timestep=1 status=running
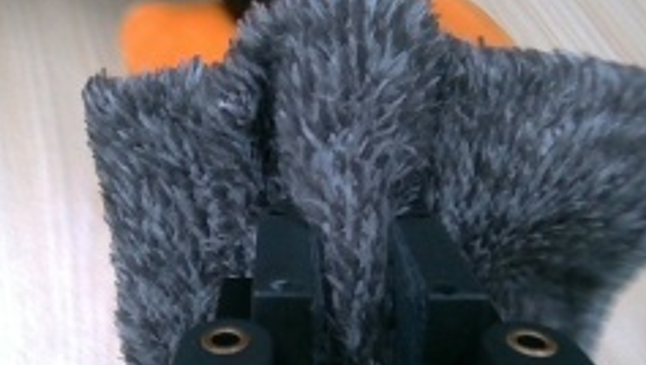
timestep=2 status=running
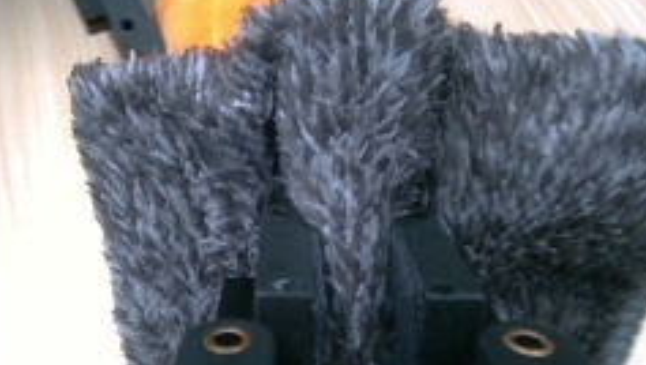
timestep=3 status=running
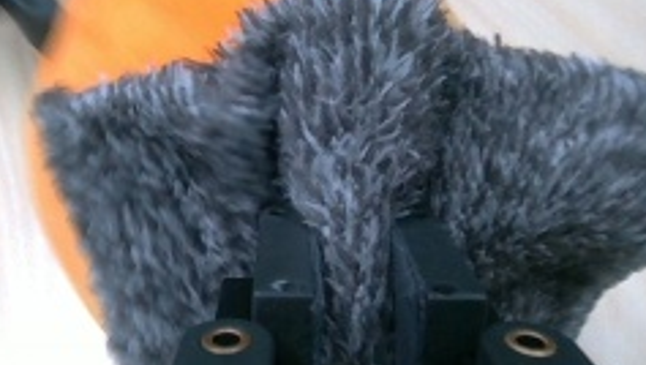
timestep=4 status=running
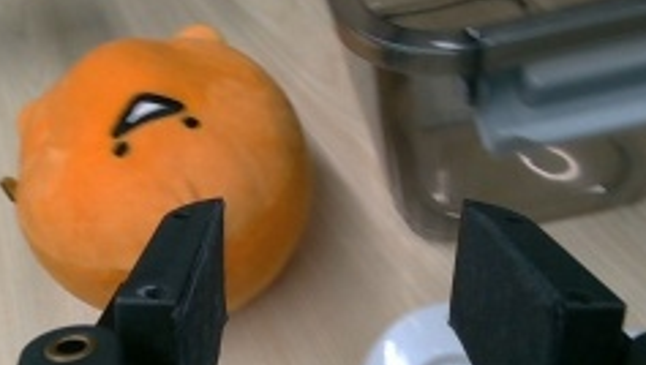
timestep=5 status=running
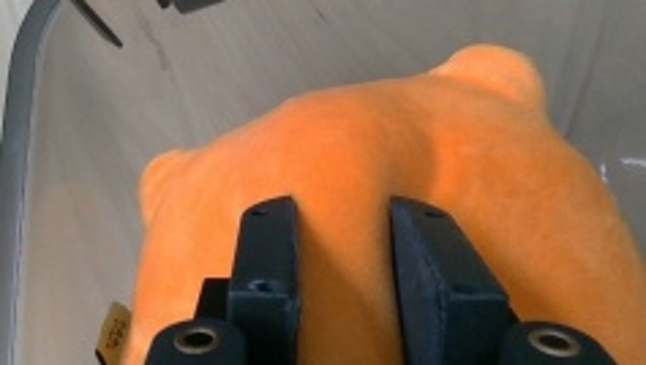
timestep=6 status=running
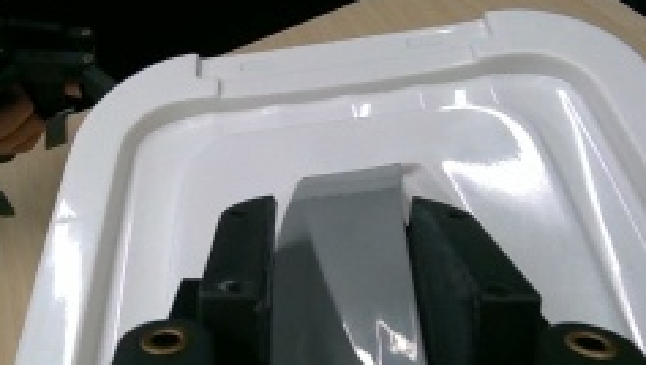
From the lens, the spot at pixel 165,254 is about 151 mm away.
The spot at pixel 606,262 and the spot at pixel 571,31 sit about 86 mm from each other.
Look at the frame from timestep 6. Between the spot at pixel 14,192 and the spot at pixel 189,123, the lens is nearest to the spot at pixel 189,123.
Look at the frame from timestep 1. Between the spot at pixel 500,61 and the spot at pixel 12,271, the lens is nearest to the spot at pixel 500,61.
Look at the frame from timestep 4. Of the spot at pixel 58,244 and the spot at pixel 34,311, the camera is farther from the spot at pixel 34,311.
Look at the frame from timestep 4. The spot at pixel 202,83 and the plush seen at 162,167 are 44 mm apart.
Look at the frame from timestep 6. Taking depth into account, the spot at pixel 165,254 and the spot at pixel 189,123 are 46 mm apart.
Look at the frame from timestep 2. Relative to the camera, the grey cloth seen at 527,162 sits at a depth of 82 mm.
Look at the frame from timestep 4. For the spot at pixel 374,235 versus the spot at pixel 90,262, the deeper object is the spot at pixel 374,235.
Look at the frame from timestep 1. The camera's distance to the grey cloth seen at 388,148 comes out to 91 mm.
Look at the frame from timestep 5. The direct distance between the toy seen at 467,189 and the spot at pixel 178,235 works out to 52 mm.
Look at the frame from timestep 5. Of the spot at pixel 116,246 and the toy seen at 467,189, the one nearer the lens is the toy seen at 467,189.
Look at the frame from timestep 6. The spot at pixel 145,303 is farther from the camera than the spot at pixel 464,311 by 70 mm.
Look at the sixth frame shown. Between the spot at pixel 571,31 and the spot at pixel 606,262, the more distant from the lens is the spot at pixel 571,31.
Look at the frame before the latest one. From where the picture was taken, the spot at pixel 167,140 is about 288 mm away.
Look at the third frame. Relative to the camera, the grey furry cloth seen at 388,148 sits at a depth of 83 mm.
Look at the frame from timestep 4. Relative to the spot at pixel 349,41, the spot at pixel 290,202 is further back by 38 mm.
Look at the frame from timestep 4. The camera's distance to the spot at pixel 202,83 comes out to 229 mm.
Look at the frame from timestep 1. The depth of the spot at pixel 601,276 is 100 mm.
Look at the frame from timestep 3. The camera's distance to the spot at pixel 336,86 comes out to 81 mm.
